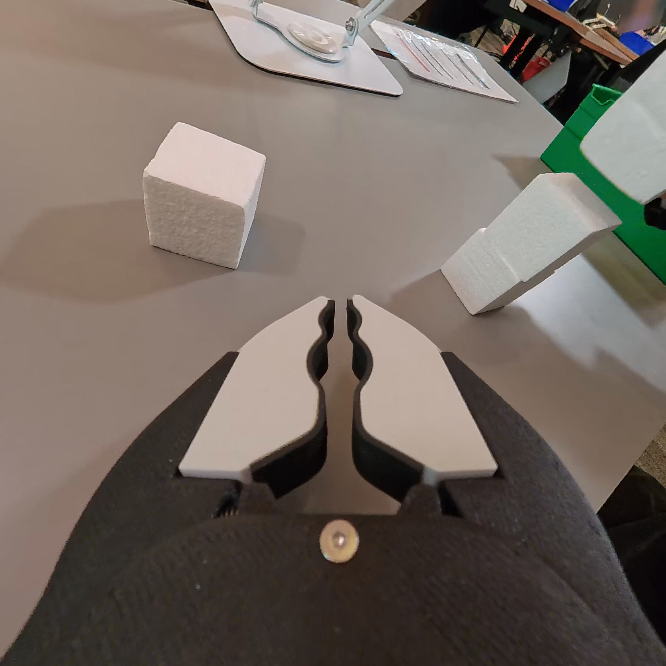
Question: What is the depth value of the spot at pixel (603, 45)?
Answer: Roughly 223.2 centimeters.

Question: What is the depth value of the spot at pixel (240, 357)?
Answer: Roughly 9.4 centimeters.

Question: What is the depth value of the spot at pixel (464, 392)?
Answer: Roughly 8.1 centimeters.

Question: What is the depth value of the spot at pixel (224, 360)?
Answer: Roughly 9.3 centimeters.

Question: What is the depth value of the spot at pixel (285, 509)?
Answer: Roughly 14.7 centimeters.

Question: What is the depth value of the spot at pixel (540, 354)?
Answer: Roughly 25.8 centimeters.

